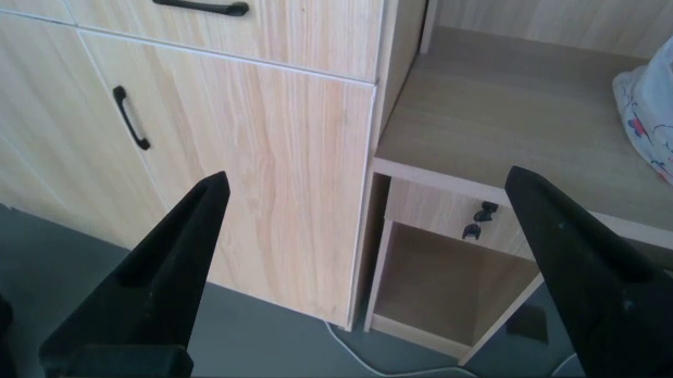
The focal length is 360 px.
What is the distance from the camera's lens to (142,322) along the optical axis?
72 mm

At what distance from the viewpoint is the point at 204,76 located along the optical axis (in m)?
0.50

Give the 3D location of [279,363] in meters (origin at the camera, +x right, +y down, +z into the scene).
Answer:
(-0.154, 0.474, 0.956)

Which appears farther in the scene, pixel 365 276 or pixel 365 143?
pixel 365 276

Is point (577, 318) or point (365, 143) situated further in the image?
point (365, 143)

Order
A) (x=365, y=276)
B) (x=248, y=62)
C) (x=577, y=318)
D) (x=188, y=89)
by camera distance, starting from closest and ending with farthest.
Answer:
1. (x=577, y=318)
2. (x=248, y=62)
3. (x=188, y=89)
4. (x=365, y=276)

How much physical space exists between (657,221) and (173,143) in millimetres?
711

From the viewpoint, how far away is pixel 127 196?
865 millimetres

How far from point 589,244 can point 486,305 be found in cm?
83.2

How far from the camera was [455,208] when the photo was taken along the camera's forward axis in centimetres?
51.4

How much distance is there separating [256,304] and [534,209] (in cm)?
105.5

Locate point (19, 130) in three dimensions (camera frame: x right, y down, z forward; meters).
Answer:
(-0.749, -0.138, 0.833)

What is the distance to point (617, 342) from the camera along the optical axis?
7.8cm

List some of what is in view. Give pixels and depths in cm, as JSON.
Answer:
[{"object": "cabinet doors", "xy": [257, 147], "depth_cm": 56.2}]

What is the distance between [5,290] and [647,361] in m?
1.62

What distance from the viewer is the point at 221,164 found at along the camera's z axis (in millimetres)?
626

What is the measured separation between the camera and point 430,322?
891 mm

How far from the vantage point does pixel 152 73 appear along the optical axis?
1.738 feet
